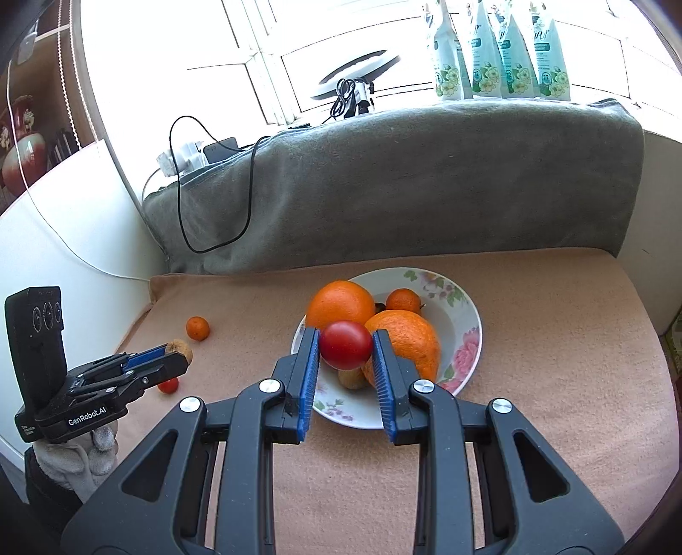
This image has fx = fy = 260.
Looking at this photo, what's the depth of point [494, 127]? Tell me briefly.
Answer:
Somewhere near 7.5 inches.
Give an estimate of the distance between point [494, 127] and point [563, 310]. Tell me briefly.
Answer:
Around 7.7 inches, point to point.
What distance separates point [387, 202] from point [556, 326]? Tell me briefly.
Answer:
Roughly 8.7 inches.
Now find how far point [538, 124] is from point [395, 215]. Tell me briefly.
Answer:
Around 7.4 inches, point to point.
